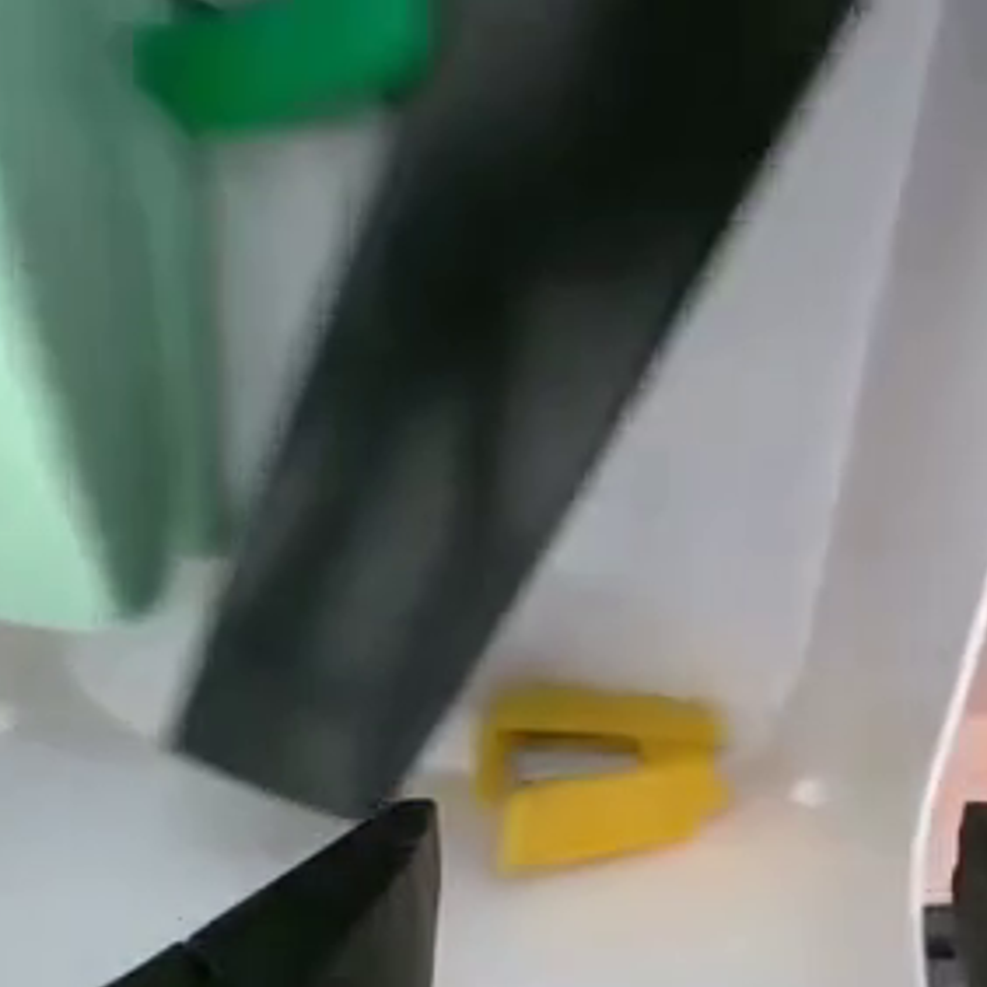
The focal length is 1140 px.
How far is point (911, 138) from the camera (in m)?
0.146
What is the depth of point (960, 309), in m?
0.150
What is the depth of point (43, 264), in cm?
12.0
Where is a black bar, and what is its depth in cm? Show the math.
Pixel: (470, 383)
Edges: (343, 275), (614, 429)
Apparent span = sqrt((614 - 343)**2 + (429 - 275)**2) = 312 px
Actual span ~ 3.2 cm
Distance from the camera = focal length * actual span / apparent span = 1140 * 3.2 / 312 = 11.7 cm
